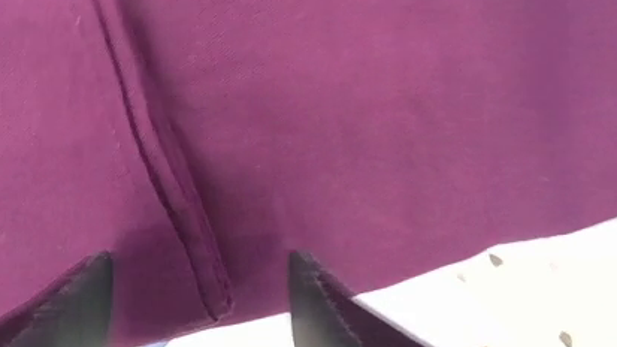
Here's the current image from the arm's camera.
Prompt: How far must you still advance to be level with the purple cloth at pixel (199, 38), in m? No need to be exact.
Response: The purple cloth at pixel (199, 38) is 0.05 meters ahead.

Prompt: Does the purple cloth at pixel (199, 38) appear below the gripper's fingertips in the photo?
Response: No.

